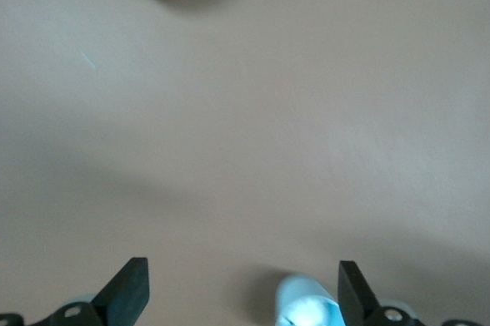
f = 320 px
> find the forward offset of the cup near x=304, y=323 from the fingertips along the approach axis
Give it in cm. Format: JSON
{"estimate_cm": 20}
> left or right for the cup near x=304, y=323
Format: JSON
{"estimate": "right"}
